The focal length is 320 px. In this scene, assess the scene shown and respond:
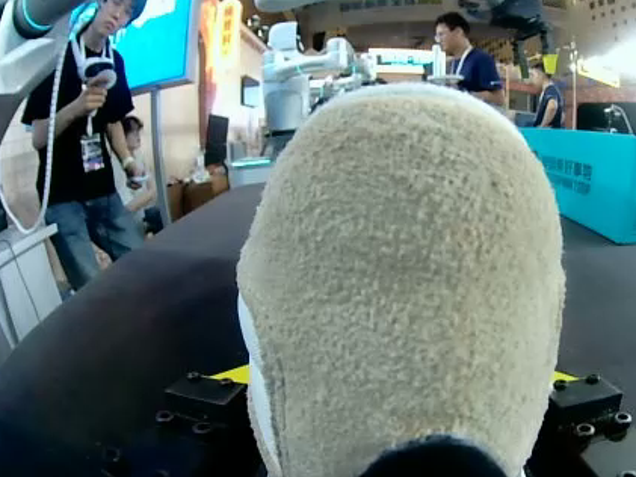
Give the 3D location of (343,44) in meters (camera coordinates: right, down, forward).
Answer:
(0.075, -0.958, 1.364)

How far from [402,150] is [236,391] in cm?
7.8

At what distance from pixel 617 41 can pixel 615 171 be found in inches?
231.63

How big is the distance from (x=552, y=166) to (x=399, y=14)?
6.183 metres

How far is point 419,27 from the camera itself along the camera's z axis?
193.88 inches

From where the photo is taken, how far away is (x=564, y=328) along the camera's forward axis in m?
0.155

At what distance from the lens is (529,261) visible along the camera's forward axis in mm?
38

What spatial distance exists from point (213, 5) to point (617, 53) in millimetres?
6619

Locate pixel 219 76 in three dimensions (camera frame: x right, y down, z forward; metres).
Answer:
(-1.659, -2.470, 4.348)

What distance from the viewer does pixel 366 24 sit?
511.8 cm

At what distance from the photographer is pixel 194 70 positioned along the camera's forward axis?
124.0 centimetres

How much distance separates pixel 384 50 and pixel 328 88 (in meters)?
3.746

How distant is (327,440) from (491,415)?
0.084ft

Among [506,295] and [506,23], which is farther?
[506,23]

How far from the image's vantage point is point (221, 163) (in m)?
2.112

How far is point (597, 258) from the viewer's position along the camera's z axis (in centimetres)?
23.5

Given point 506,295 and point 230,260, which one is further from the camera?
point 230,260

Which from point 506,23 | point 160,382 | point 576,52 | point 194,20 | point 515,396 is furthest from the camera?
point 576,52

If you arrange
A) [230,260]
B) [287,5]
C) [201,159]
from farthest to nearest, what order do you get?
[201,159]
[287,5]
[230,260]

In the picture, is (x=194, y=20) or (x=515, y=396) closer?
(x=515, y=396)

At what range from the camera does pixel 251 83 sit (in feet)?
16.347

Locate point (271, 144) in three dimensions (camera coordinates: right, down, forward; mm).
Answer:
(-335, -628, 2073)

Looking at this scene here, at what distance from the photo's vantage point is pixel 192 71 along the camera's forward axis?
122.7 cm
